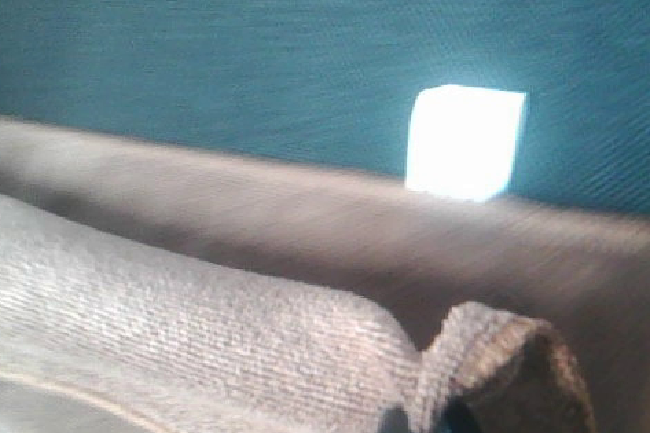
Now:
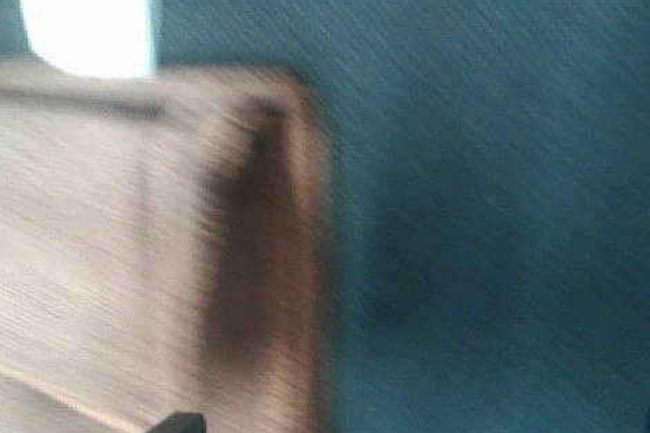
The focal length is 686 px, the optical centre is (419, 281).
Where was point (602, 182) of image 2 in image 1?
out of view
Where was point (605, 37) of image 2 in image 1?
out of view
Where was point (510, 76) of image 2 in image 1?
out of view
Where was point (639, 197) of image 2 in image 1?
out of view
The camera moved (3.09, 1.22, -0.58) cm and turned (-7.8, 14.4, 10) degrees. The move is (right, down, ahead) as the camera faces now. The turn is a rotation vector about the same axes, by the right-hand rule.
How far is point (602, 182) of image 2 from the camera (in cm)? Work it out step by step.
Match in image 1: out of view, so can't triangulate
Depth by eye ≈ 12.9 cm
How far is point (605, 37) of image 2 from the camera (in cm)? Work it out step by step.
Match in image 1: out of view, so can't triangulate
Depth by eye ≈ 12.4 cm
